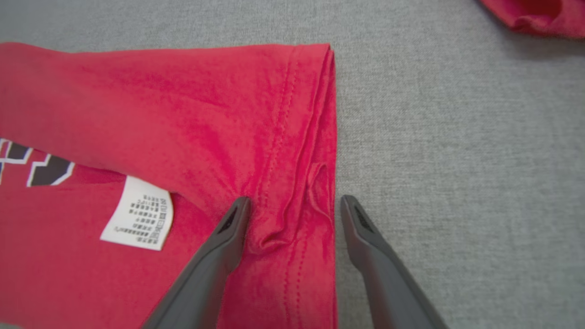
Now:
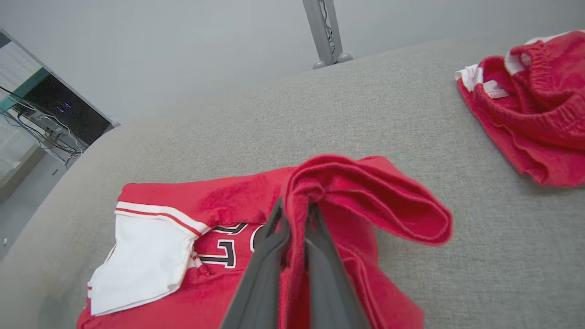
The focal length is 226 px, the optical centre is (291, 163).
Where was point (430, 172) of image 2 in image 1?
[386, 29]
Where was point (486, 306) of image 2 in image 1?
[459, 209]
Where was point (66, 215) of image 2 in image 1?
out of view
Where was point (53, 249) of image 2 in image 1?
out of view
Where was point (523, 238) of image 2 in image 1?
[510, 113]
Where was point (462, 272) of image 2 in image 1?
[426, 162]
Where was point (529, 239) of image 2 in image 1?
[518, 114]
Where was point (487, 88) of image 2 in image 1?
out of view
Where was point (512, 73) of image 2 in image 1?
out of view
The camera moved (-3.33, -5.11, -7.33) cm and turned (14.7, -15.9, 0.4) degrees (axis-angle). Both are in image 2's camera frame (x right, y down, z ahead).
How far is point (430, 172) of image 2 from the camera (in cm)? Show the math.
Same point in image 1: (386, 29)
Lens distortion: small
Without the rotation = (386, 29) rotated by (-14.7, 15.9, -0.4) degrees = (453, 83)
Disparity in y = 83 - 172 = -89 px
Pixels from centre = 83 - 163 = -80 px
Depth = (focal length · move down - pixels from centre · move ahead) / disparity = (226 · (-5.11) - (-80) · (-7.33)) / (-89) = (-1154.86 - 586.4) / (-89) = -1741.26 / (-89) = 19.6 cm
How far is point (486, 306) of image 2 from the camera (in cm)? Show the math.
Same point in image 1: (459, 209)
Lens distortion: too large to triangulate
Depth by eye ≈ 13.2 cm
